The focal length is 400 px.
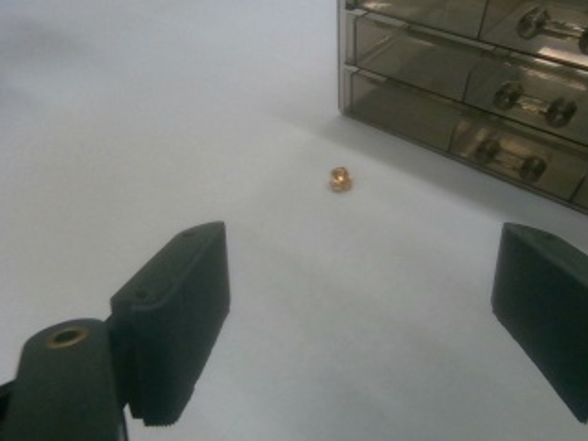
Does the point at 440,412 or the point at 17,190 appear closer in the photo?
the point at 440,412

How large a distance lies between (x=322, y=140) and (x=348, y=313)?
126 millimetres

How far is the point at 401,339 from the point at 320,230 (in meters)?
0.07

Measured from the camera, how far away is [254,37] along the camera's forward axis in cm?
37.2

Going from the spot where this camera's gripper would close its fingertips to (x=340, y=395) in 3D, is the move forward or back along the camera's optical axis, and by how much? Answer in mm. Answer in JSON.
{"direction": "forward", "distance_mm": 46}

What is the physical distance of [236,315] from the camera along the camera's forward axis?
0.19 m

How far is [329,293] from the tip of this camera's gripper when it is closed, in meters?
0.08

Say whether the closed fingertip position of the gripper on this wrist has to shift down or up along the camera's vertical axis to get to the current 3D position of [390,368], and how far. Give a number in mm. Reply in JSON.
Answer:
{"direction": "down", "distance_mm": 55}

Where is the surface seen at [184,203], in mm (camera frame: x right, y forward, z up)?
(-63, 237, 10)

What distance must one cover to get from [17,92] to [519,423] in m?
0.40

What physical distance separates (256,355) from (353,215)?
90 millimetres

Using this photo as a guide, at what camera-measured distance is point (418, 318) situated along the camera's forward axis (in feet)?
0.57

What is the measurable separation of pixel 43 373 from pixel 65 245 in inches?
7.43

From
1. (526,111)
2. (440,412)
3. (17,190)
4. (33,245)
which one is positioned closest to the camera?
(440,412)

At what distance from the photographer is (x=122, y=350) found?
67 mm

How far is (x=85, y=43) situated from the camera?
39.1 cm

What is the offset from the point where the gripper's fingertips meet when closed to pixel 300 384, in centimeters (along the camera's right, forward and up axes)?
(-1.5, 5.1, -6.0)

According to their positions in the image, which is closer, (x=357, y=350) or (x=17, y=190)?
(x=357, y=350)

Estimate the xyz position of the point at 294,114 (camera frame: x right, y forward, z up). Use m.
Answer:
(0.001, 0.285, 0.075)

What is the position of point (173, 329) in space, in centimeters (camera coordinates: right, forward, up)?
(-2.0, 7.0, -1.9)

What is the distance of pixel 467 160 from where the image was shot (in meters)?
0.23

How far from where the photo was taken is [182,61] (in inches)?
13.86

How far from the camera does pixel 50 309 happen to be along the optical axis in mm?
198

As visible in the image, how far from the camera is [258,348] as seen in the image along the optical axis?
174 mm

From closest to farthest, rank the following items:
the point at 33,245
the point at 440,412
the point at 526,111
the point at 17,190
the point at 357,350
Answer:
the point at 440,412 → the point at 357,350 → the point at 526,111 → the point at 33,245 → the point at 17,190

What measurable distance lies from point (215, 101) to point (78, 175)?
0.11 meters

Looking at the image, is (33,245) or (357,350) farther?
(33,245)
